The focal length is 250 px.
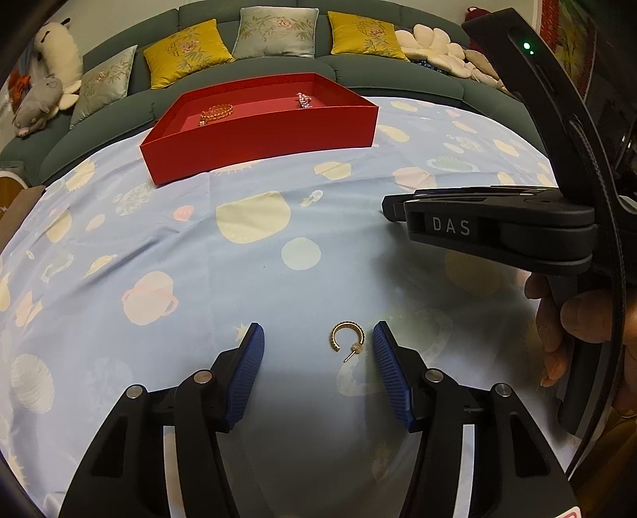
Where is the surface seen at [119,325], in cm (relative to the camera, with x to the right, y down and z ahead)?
(-12.9, 3.7, 11.7)

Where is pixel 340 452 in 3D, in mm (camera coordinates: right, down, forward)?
(9, 82, 88)

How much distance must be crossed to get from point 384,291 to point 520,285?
116 mm

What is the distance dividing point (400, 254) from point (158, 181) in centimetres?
23.1

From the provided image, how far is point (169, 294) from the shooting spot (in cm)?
13.3

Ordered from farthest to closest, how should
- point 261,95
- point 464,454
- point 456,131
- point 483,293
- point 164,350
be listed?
point 261,95, point 456,131, point 483,293, point 164,350, point 464,454

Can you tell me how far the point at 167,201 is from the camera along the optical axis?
0.188 meters

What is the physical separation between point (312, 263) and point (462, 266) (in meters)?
0.103

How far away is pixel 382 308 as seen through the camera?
13.2cm

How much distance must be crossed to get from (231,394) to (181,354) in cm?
6.0

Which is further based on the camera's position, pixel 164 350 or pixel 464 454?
pixel 164 350

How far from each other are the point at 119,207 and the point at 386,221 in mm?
258

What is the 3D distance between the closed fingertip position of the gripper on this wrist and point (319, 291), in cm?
2.3

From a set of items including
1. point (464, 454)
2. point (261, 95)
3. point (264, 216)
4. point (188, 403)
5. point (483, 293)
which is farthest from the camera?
point (261, 95)

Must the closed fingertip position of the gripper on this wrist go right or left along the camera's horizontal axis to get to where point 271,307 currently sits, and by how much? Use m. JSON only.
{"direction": "left", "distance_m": 0.026}

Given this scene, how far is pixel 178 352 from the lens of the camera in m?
0.112

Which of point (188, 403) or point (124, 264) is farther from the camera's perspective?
point (124, 264)

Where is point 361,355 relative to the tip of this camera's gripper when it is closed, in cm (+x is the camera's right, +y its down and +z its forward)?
(2.1, 0.9, -1.4)

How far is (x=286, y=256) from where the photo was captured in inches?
5.98

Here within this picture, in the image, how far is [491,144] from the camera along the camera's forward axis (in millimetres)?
307

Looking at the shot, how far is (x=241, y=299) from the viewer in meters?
0.134

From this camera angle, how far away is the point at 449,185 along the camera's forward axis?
0.209m

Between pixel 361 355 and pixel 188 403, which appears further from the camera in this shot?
pixel 361 355

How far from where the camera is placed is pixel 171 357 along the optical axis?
11.0 cm

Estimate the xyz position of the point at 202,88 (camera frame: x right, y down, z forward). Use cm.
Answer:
(-19.6, -30.0, 29.6)

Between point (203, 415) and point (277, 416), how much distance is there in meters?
0.050

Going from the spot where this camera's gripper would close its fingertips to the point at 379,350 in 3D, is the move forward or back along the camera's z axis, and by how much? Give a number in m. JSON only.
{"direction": "back", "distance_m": 0.022}
